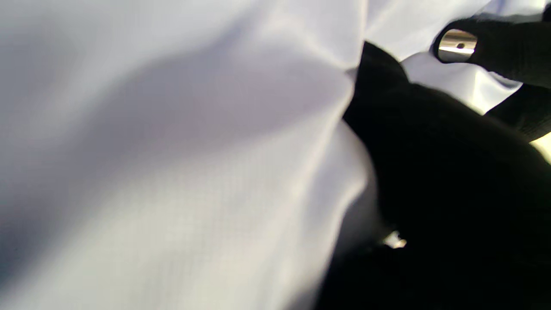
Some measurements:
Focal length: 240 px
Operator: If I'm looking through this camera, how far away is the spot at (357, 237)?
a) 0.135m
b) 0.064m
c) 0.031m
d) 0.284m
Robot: b
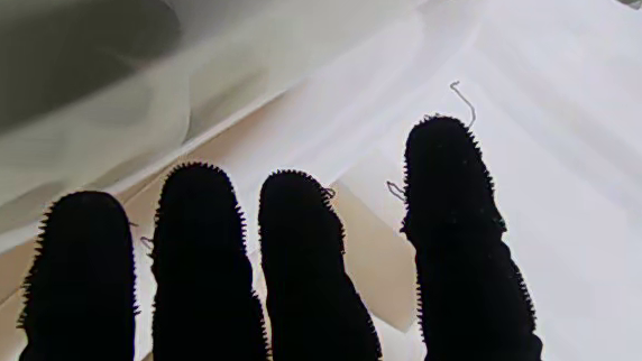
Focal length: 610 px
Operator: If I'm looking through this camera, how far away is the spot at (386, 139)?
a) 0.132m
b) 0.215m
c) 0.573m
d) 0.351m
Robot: c
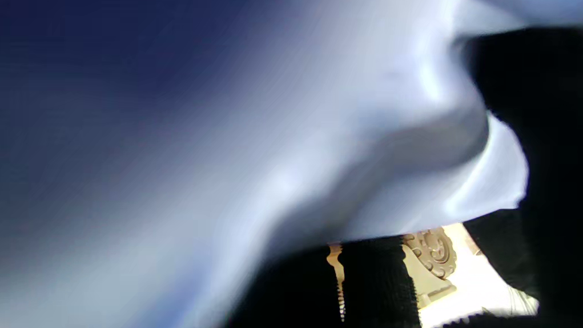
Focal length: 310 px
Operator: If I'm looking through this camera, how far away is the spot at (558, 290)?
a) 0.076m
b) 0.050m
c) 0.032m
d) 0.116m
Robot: b
